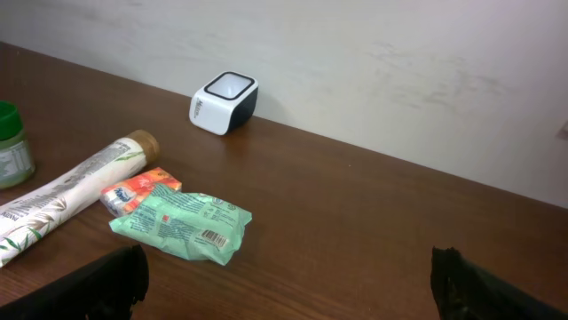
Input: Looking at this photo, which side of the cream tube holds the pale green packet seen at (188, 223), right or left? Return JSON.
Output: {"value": "right"}
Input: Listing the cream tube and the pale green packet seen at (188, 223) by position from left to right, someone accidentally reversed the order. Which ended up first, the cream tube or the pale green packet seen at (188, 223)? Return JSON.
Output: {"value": "the pale green packet"}
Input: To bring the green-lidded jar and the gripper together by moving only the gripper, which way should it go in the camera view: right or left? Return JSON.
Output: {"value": "left"}
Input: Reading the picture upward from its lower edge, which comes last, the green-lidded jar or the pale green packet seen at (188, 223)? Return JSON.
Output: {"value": "the green-lidded jar"}
